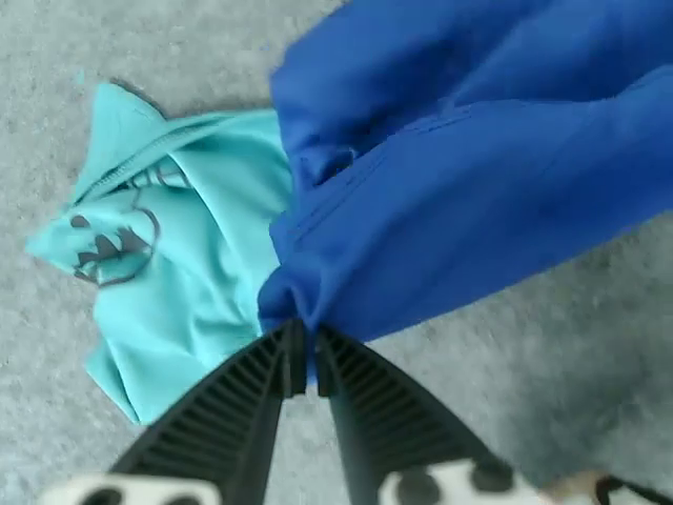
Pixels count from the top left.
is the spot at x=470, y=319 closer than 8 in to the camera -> No.
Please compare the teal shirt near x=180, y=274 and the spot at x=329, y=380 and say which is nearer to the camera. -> The spot at x=329, y=380 is closer.
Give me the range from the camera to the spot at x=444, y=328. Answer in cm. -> Somewhere near 26.0 cm.
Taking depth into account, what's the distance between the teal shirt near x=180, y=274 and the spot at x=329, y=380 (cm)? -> Approximately 16.9 cm.
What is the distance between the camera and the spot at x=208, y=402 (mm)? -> Roughly 96 mm.
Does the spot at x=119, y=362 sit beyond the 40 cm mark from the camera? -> No.
